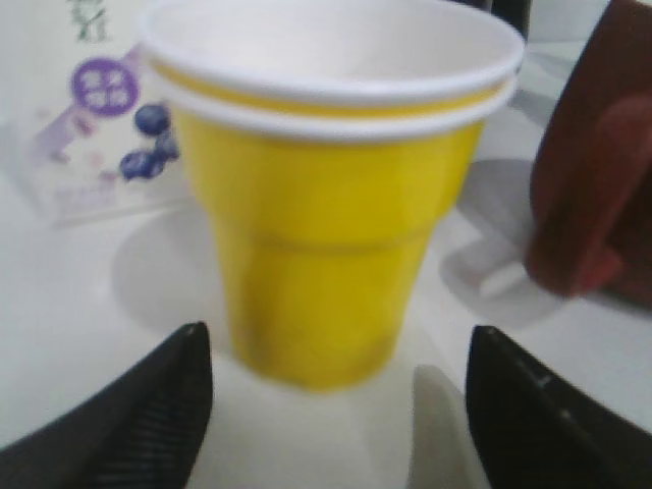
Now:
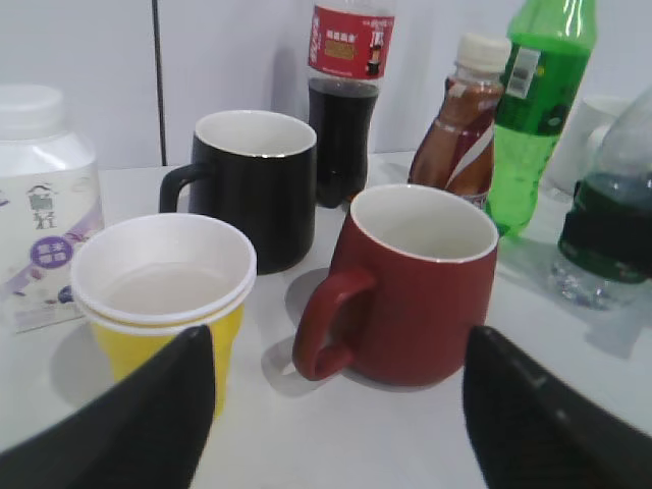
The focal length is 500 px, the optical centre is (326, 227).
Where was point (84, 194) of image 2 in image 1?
out of view
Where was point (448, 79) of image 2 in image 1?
out of view
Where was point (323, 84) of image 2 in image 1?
out of view
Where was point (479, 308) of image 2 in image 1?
out of view
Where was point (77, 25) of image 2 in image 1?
out of view
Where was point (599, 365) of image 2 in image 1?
out of view
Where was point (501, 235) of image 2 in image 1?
out of view
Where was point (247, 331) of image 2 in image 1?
hidden
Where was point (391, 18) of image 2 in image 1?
out of view
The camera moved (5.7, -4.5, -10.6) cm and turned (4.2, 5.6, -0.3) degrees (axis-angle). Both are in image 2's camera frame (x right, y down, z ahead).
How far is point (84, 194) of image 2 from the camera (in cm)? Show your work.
Match in image 1: out of view, so can't triangulate
Depth ≈ 25.4 cm
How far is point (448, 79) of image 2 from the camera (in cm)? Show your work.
Match in image 1: out of view, so can't triangulate
Depth ≈ 32.0 cm
